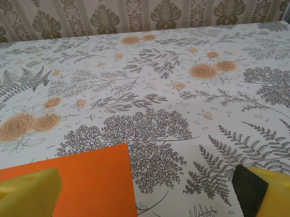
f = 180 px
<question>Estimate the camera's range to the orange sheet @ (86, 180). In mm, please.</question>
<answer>Roughly 175 mm</answer>
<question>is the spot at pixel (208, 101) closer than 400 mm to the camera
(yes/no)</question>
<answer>Yes</answer>
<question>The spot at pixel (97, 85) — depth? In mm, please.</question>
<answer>Roughly 281 mm</answer>
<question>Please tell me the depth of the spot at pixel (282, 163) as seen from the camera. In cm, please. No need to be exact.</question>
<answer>Roughly 17 cm</answer>
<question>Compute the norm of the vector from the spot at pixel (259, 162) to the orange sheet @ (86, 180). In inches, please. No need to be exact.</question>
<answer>Roughly 7 in</answer>
